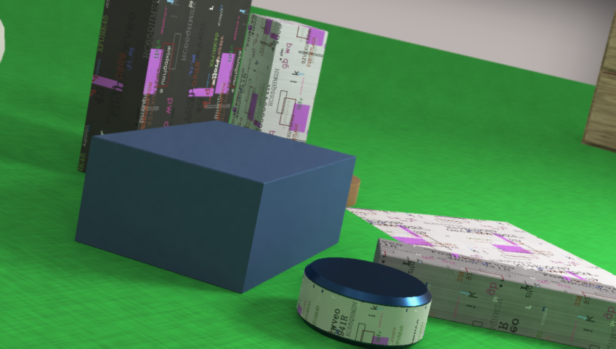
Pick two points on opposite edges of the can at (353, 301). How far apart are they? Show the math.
Real size ≈ 8.2 cm
Edges: (300, 289), (426, 318)
Size in the image = √((426 - 300)² + (318 - 289)²) = 129 px
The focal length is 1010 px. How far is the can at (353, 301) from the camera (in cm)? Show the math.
Distance = focal length · real size / size in the image = 1010 · 8.2 / 129 = 64.2 cm
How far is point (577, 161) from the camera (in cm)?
181.8
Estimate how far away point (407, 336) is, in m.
0.63
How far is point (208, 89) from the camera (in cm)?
100.1
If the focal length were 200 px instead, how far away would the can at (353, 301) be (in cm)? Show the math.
Distance = focal length · real size / size in the image = 200 · 8.2 / 129 = 12.7 cm
